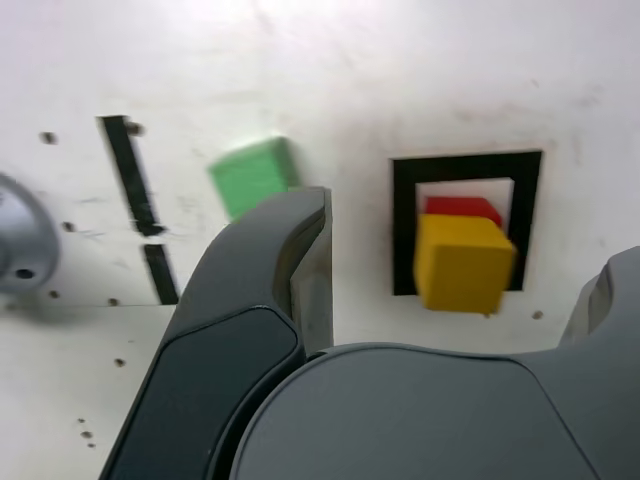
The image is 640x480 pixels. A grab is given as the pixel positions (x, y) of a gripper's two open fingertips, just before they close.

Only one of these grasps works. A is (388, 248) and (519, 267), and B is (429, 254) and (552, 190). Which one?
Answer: A

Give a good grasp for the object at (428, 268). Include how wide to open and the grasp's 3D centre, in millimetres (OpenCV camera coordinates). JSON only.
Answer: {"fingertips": [[403, 292], [514, 214]], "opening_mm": 81, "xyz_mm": [86, 9, 239]}

